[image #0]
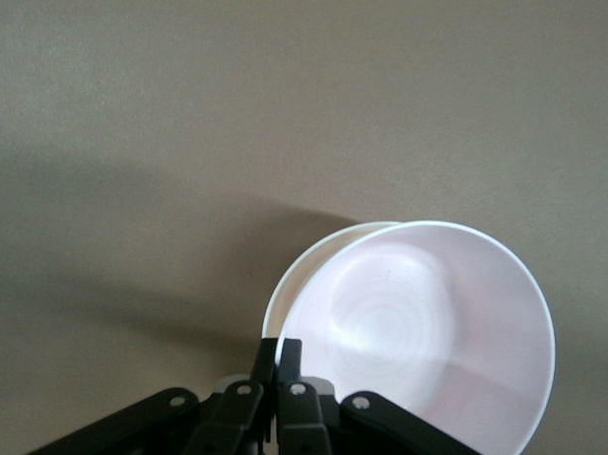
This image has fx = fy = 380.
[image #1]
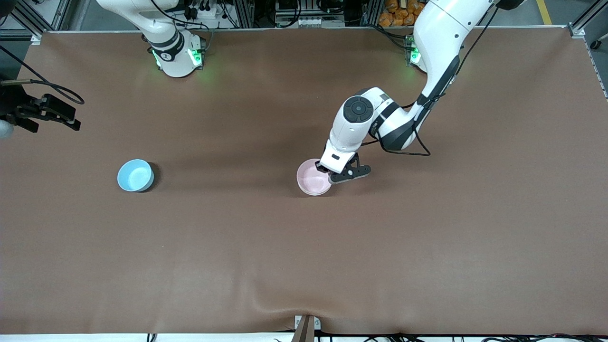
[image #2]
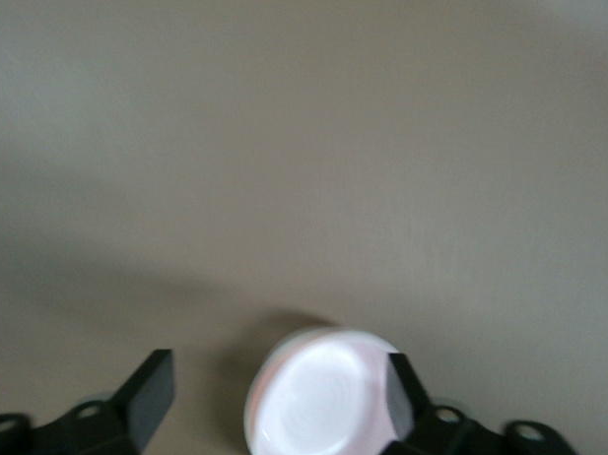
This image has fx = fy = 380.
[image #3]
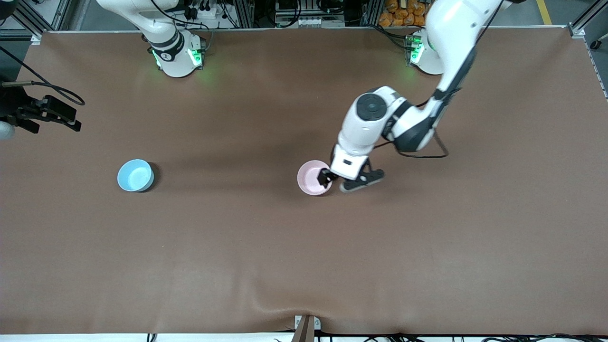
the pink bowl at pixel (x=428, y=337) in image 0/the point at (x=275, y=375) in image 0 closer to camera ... The point at (x=275, y=375) in image 0
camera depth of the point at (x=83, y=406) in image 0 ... 213mm
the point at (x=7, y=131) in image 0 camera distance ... 195mm
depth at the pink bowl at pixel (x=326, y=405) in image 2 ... 262mm
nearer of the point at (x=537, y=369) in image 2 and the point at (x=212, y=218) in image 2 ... The point at (x=212, y=218) in image 2
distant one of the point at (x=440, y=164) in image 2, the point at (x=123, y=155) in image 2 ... The point at (x=440, y=164) in image 2
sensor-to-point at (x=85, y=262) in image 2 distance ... 262mm
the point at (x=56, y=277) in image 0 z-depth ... 204mm
